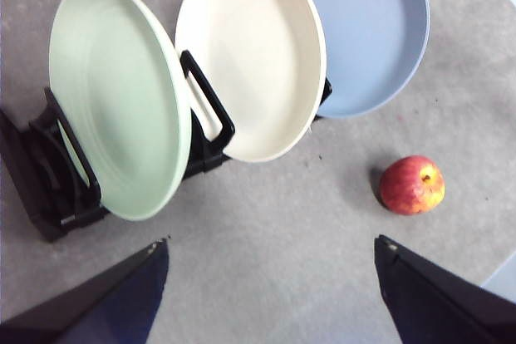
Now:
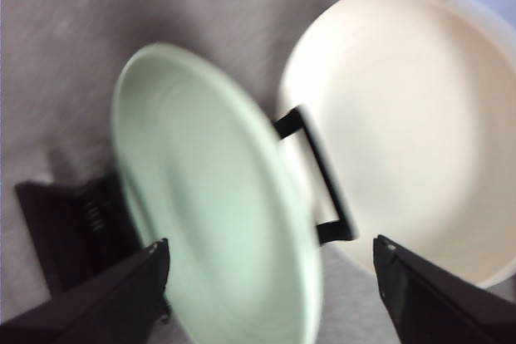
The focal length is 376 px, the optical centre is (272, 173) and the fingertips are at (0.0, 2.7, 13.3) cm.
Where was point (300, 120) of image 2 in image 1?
[188, 61]
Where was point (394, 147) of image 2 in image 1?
[252, 69]
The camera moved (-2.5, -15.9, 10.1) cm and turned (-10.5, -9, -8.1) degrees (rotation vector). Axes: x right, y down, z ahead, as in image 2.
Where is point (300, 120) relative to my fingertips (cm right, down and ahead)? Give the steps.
Match in image 1: (188, 61)
Lens distortion: small
With the camera's turn undone = (188, 61) rotated by (10.5, 9, 8.1) degrees = (267, -23)
Shift in y = -23 - 120 = -143 px
Pixels from centre = -23 - 173 = -196 px
Depth = (focal length × move down - pixels from centre × move ahead) / shift = (376 × (-15.9) - (-196) × 10.1) / (-143) = (-5978.4 - (-1979.6)) / (-143) = -3998.8 / (-143) = 28.0 cm
Right of the camera = (x - centre x) × depth / focal length = (300 - 272) × 28.0 / 376 = 2.1 cm
Down from the camera = (y - centre y) × depth / focal length = (120 - 173) × 28.0 / 376 = -3.9 cm
Offset = (right, down, depth) - fingertips = (2.1, -3.9, 28.0) - (0.0, 2.7, 13.3) = (2.1, -6.6, 14.7) cm
Would the fingertips close on that exact spot? no
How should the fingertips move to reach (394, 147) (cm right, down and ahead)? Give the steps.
Match in image 1: (252, 69)
Lens distortion: small
With the camera's turn undone = (252, 69) rotated by (10.5, 9, 8.1) degrees = (333, -9)
Shift in y = -9 - 147 = -156 px
Pixels from centre = -9 - 173 = -182 px
Depth = (focal length × move down - pixels from centre × move ahead) / shift = (376 × (-15.9) - (-182) × 10.1) / (-156) = (-5978.4 - (-1838.2)) / (-156) = -4140.2 / (-156) = 26.5 cm
Right of the camera = (x - centre x) × depth / focal length = (394 - 272) × 26.5 / 376 = 8.6 cm
Down from the camera = (y - centre y) × depth / focal length = (147 - 173) × 26.5 / 376 = -1.8 cm
Offset = (right, down, depth) - fingertips = (8.6, -1.8, 26.5) - (0.0, 2.7, 13.3) = (8.6, -4.5, 13.2) cm
Would the fingertips close on that exact spot? no
